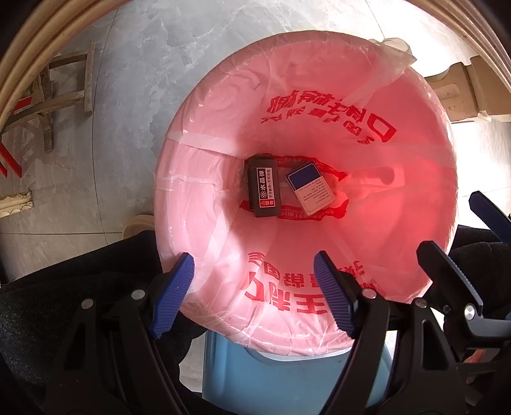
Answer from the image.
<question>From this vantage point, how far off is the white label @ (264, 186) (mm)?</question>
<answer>332 mm</answer>
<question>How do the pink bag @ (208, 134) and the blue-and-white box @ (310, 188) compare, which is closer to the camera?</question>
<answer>The pink bag</answer>
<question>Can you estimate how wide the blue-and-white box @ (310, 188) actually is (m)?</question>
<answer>0.063 m</answer>
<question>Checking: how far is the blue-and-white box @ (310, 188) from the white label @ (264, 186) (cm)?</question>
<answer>8.4 cm</answer>
